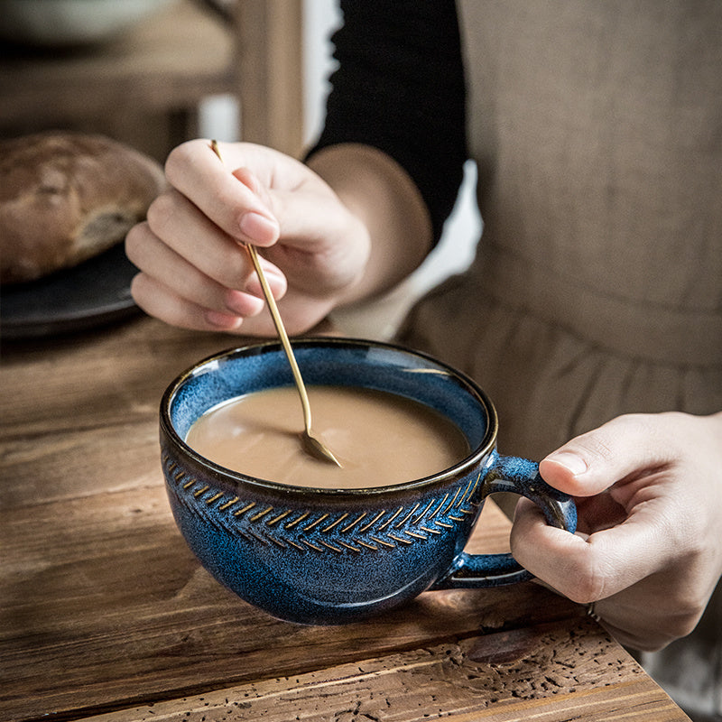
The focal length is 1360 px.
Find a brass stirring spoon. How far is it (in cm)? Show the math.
Pixel: (281, 329)
Edges: (213, 140), (324, 459)
Size in pixels = √((324 − 213)² + (459 − 140)²) = 338 px
Physical size ≈ 12.7 cm
Depth = focal length × physical size ÷ size in pixels = 1360 × 12.7 ÷ 338 = 51.1 cm
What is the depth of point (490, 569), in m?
0.50
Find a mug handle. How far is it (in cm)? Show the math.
Pixel: (505, 563)
Edges: (467, 588), (538, 464)
Size in pixels = √((538 − 467)² + (588 − 464)²) = 143 px
Physical size ≈ 5.1 cm
Depth = focal length × physical size ÷ size in pixels = 1360 × 5.1 ÷ 143 = 48.5 cm
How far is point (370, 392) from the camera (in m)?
0.56
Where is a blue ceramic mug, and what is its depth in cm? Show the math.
Pixel: (341, 526)
Edges: (164, 472), (576, 519)
Size in pixels = √((576 − 164)² + (519 − 472)²) = 415 px
Physical size ≈ 14.3 cm
Depth = focal length × physical size ÷ size in pixels = 1360 × 14.3 ÷ 415 = 46.9 cm
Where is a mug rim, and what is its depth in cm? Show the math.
Pixel: (319, 490)
Edges: (160, 414), (495, 430)
Size in pixels = √((495 − 160)² + (430 − 414)²) = 335 px
Physical size ≈ 11.7 cm
Depth = focal length × physical size ÷ size in pixels = 1360 × 11.7 ÷ 335 = 47.5 cm
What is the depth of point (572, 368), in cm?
78.1
